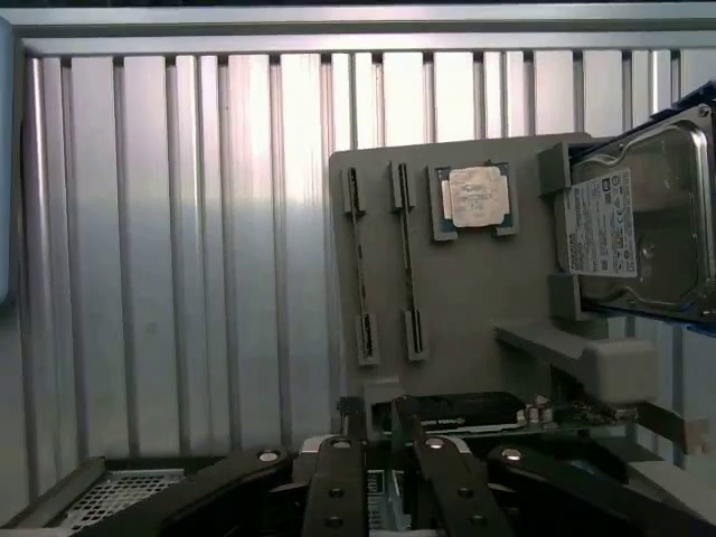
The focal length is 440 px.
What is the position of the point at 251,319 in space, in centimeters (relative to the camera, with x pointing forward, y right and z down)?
(33.8, -8.1, 3.5)

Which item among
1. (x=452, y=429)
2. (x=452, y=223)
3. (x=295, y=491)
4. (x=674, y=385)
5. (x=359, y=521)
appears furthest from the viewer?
(x=674, y=385)

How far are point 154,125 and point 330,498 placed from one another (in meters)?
0.333

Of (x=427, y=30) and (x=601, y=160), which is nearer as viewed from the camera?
(x=601, y=160)

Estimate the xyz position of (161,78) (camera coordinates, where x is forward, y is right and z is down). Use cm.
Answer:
(33.5, -15.0, -15.0)

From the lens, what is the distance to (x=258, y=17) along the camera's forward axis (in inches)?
13.04

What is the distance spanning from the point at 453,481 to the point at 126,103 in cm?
35.9

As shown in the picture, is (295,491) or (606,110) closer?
(295,491)

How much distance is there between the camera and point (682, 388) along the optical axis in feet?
1.154

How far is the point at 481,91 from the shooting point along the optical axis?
34.3cm

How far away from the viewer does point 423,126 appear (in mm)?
341

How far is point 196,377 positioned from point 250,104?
0.702 feet

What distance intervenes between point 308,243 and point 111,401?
0.194 metres

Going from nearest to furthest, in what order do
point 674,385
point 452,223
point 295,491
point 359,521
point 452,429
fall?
point 359,521
point 295,491
point 452,429
point 452,223
point 674,385

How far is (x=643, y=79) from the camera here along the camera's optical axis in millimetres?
345

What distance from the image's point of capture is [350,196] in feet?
1.028

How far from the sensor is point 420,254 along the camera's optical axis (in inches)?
13.12

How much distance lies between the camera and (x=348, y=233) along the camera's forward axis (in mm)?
333

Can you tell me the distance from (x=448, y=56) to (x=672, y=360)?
0.302 metres

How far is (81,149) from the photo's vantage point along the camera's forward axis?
334 mm

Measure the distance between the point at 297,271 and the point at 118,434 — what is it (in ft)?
0.611

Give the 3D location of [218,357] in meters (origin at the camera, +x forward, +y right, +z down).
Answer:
(0.337, -0.106, 0.064)

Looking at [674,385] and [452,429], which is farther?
[674,385]
